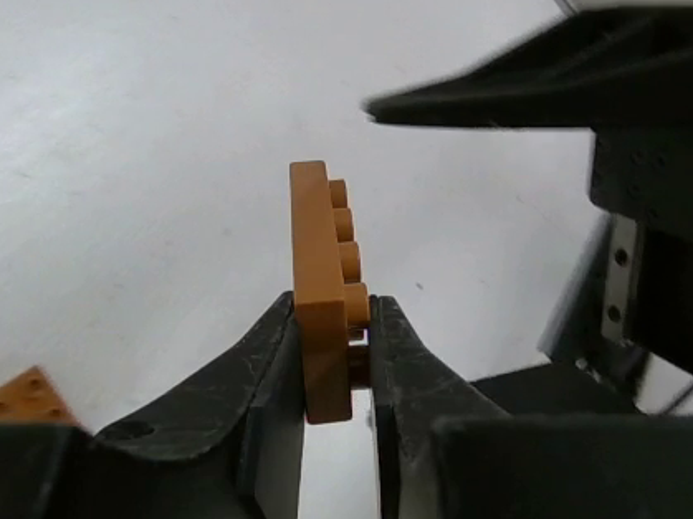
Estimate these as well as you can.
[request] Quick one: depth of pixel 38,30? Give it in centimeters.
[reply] 32.8
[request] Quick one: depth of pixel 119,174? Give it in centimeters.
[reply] 33.9
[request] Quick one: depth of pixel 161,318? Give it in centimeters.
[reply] 33.8
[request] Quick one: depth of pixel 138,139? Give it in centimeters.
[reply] 34.8
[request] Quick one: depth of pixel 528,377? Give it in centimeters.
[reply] 20.9
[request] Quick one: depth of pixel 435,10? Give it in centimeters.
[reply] 51.6
